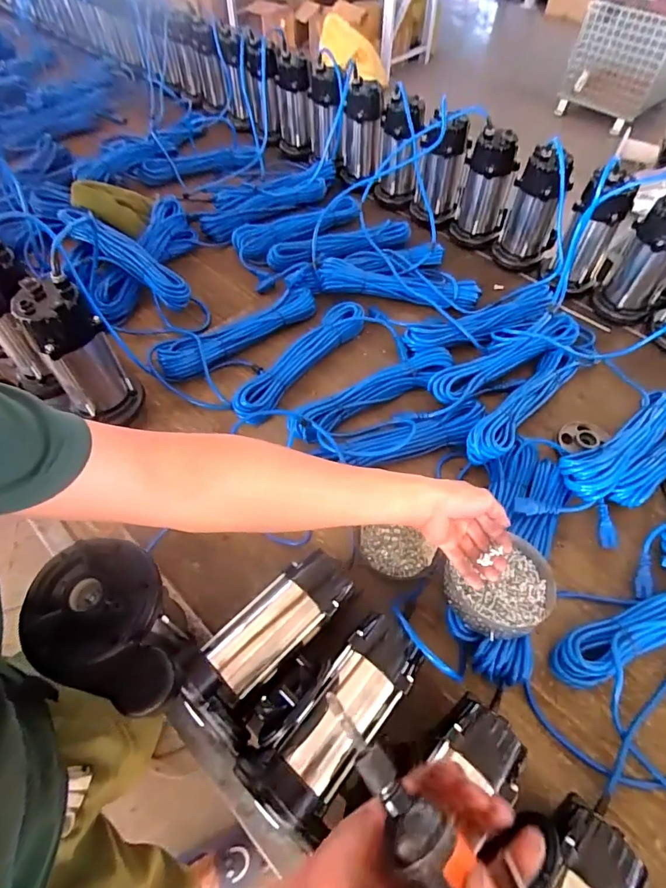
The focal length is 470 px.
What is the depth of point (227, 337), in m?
0.91
